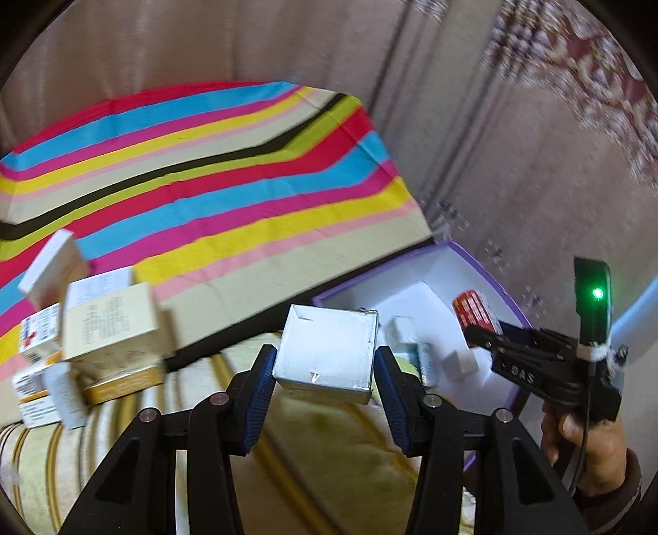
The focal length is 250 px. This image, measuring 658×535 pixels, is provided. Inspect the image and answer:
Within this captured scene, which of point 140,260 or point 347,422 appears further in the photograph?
point 140,260

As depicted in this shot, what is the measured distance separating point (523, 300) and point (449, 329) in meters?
0.664

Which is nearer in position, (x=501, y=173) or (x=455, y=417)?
(x=455, y=417)

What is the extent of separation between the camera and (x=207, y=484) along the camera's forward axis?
4.0 cm

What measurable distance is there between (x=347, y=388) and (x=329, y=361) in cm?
1.4

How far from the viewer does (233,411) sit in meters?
0.072

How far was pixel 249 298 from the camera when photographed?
24.9 cm

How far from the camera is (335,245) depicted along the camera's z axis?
1.081 feet

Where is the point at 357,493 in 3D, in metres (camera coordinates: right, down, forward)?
(0.017, 0.108, 0.099)

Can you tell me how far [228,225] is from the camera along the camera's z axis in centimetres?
31.0

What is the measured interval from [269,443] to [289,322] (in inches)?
2.75

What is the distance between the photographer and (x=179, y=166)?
391 millimetres

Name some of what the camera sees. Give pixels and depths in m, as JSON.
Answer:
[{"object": "white carton", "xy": [327, 354], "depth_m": 0.109}]

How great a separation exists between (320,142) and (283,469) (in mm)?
534

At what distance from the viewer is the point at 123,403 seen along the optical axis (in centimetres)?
13.2

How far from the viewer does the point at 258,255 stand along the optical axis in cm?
28.8

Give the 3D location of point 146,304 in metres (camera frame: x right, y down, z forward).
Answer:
(-0.137, 0.015, 0.162)
